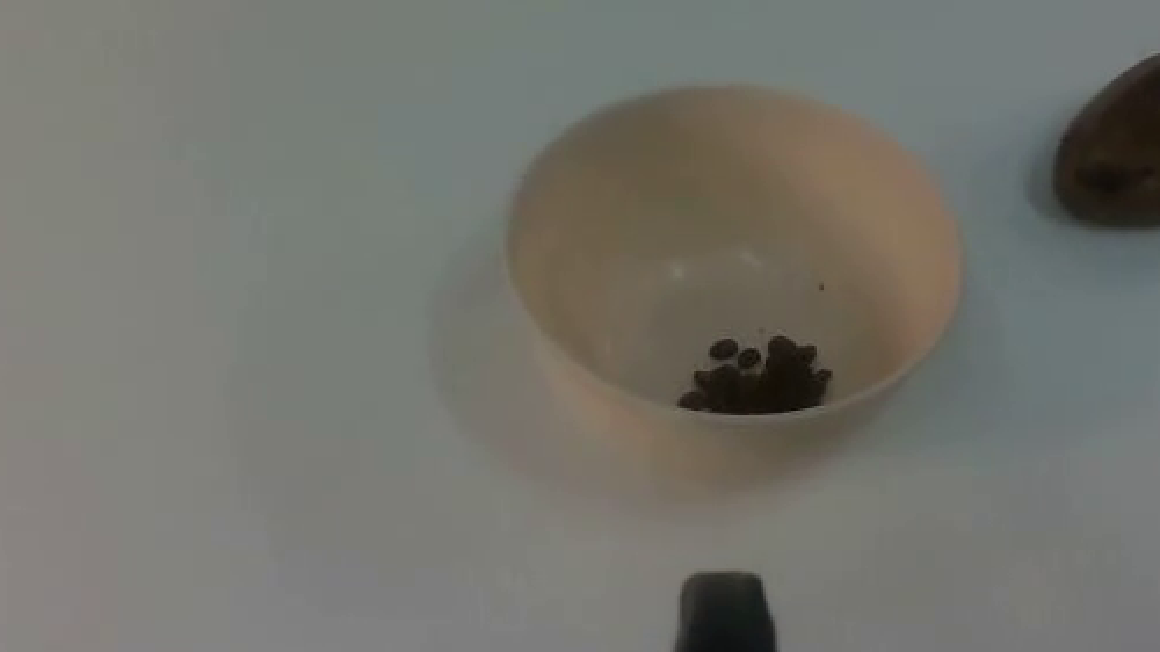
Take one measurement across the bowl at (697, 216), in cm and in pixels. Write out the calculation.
Actual size ≈ 14.3 cm
Edges: (506, 257), (961, 257)
Size in pixels = 961 − 506 = 455 px
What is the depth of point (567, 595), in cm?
43.7
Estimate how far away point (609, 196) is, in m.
0.497
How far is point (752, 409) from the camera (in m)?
0.477
